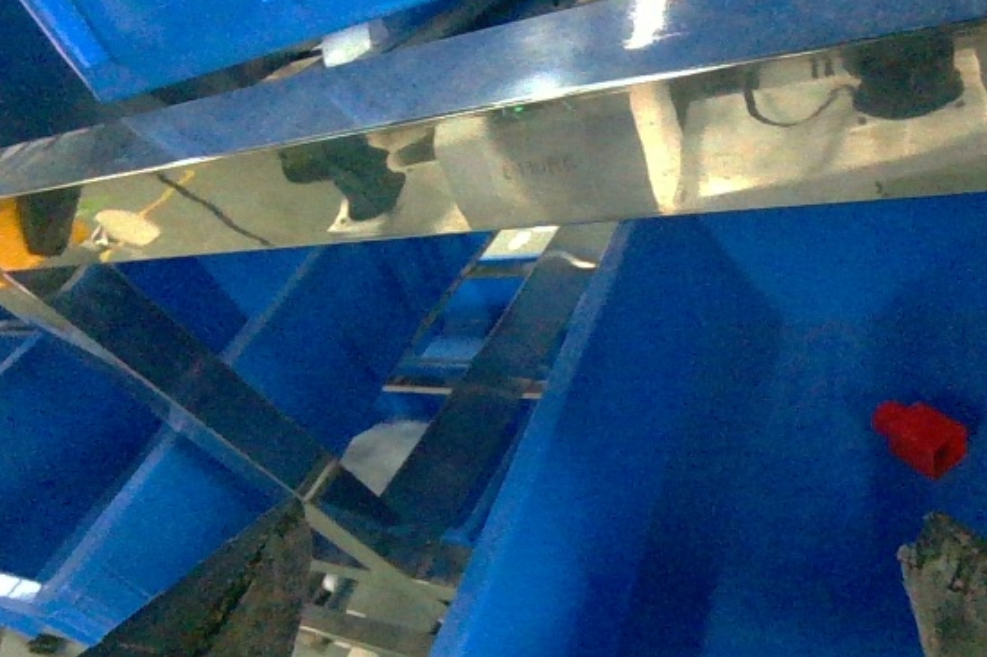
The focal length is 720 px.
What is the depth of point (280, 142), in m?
0.213
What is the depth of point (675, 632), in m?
0.478
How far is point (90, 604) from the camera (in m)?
0.509
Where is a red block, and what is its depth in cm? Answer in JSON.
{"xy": [925, 435], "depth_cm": 48.9}
